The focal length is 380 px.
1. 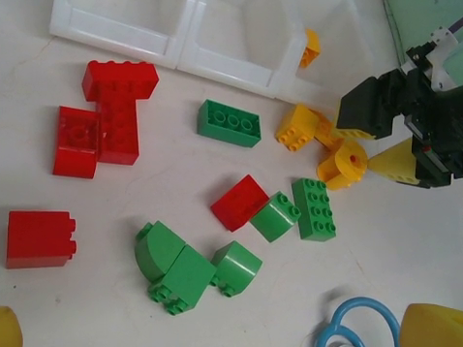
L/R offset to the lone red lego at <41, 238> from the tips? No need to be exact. left by 11 centimetres
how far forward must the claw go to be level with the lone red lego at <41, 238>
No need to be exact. 14 centimetres
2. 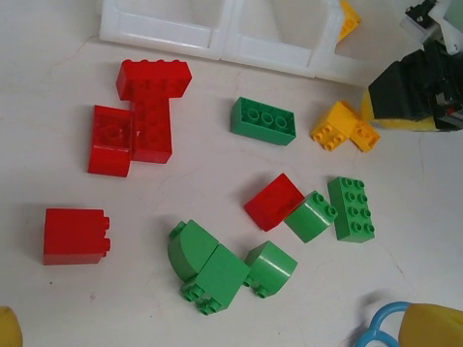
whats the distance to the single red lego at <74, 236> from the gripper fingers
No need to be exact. 18 centimetres
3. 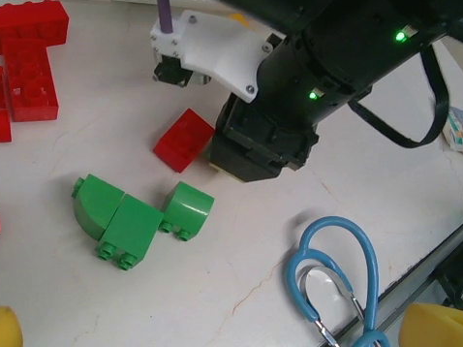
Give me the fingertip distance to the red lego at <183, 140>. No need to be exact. 24 centimetres
